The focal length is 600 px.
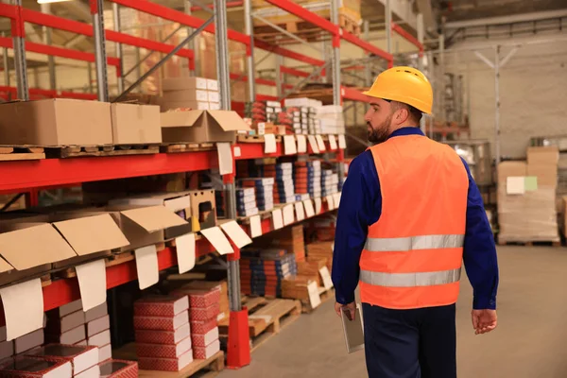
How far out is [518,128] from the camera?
1598 cm

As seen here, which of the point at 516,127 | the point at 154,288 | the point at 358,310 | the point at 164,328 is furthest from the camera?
the point at 516,127

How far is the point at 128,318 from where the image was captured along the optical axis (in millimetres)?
5457

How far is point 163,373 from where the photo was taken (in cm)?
436

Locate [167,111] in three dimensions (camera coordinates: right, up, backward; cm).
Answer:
(-85, 57, -440)

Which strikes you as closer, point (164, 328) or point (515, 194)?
point (164, 328)

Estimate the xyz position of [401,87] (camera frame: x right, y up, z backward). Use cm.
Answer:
(58, 50, -295)

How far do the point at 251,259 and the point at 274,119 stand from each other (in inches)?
61.5

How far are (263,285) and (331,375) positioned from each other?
1.97 m

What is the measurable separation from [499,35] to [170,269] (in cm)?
1250

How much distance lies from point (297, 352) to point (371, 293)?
261 cm

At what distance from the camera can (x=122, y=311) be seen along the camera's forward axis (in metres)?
5.50

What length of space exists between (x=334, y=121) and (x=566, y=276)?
369cm

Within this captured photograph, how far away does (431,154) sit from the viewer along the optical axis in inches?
113

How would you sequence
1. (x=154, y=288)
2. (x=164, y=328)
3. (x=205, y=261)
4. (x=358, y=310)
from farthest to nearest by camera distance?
(x=205, y=261)
(x=154, y=288)
(x=164, y=328)
(x=358, y=310)

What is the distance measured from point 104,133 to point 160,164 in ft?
2.14

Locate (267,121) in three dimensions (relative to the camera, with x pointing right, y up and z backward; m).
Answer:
(-0.16, 0.70, -6.20)

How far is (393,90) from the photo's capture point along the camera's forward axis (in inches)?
116

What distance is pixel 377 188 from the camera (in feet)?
9.23

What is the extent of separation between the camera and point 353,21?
8.19 metres

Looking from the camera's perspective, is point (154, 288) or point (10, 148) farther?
point (154, 288)

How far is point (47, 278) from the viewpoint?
121 inches

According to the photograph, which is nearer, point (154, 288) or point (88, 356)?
point (88, 356)
